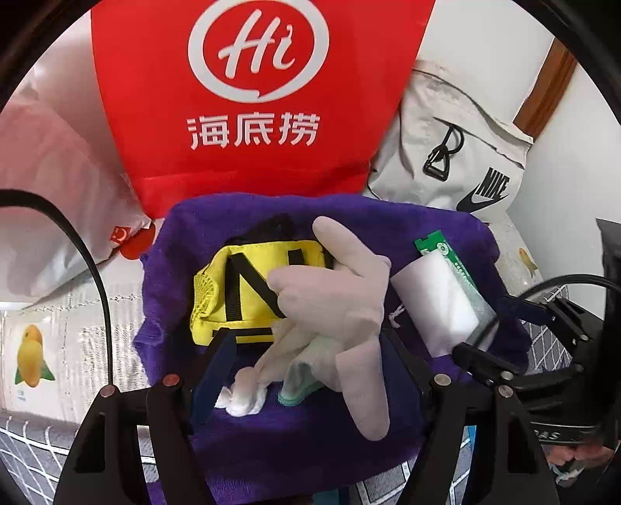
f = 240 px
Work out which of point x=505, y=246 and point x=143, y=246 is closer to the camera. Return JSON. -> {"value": "point x=143, y=246"}
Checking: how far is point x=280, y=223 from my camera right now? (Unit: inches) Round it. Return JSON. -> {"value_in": 6}
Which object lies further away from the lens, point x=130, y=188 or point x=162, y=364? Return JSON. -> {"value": "point x=130, y=188"}
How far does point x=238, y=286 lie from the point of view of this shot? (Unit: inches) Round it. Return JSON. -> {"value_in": 6}
